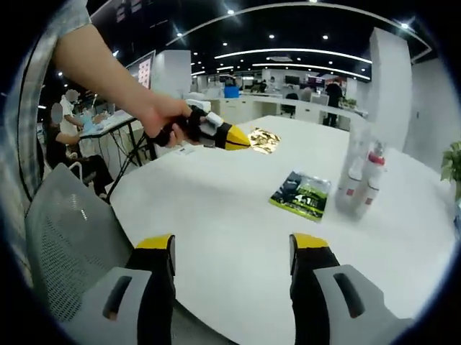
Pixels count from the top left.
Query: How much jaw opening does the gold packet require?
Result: My estimate is 2.3 inches.
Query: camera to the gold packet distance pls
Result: The gold packet sits about 11.3 inches away.
